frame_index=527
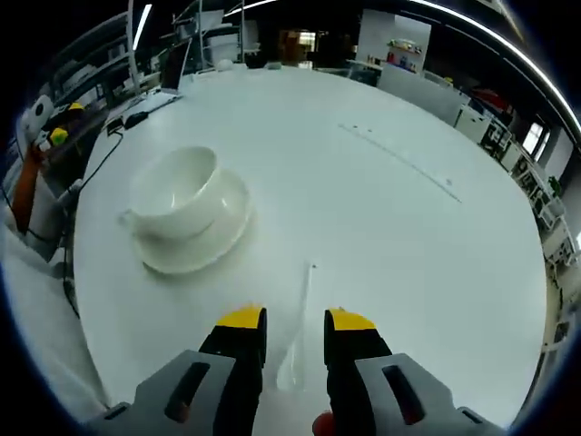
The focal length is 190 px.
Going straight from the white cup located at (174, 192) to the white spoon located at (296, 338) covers 19.5 cm.
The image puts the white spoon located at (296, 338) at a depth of 13.6 cm.
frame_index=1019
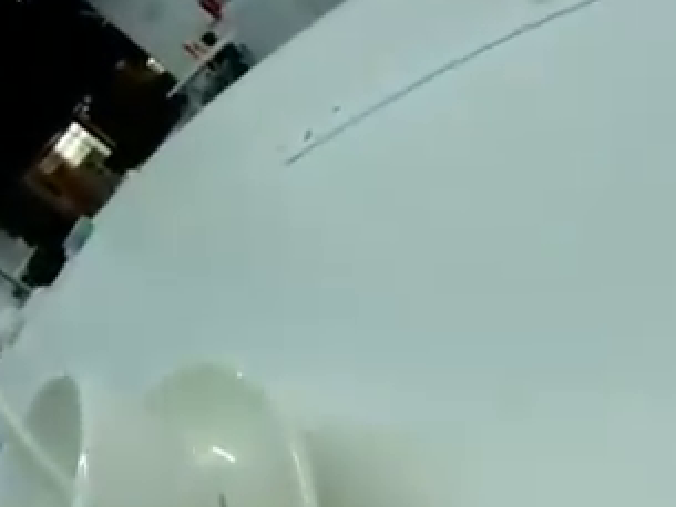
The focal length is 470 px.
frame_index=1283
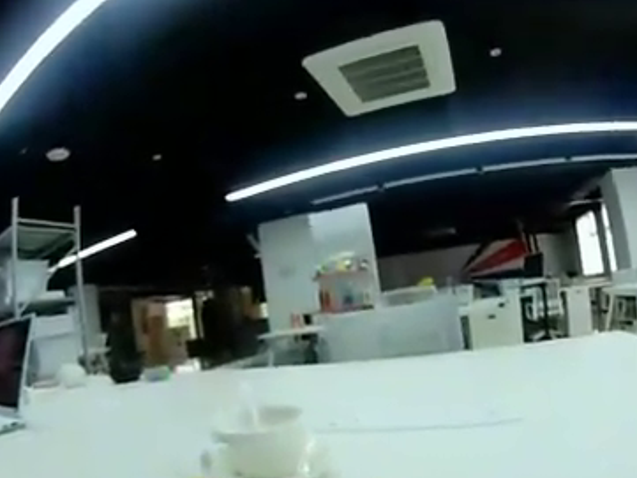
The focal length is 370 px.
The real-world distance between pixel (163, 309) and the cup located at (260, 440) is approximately 501.6 cm.
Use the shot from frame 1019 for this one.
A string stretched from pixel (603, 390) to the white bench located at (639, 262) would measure 4.8 cm.
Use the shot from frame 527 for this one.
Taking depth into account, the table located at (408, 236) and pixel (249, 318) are 20.0 cm apart.
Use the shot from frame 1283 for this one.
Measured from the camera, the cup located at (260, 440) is 29.3 cm away.
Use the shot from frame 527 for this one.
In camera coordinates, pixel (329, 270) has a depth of 17.5 cm.
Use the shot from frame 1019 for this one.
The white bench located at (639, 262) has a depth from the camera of 13.5 cm.
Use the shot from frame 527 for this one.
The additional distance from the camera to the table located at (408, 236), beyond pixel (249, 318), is 11.5 cm.
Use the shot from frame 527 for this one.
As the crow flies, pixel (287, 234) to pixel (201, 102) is 55.0 cm.
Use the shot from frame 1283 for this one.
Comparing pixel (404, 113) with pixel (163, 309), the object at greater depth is pixel (163, 309).
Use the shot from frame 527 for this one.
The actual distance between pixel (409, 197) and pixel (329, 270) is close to 17.1 cm.
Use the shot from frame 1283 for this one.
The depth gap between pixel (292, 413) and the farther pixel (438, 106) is 276.5 cm.
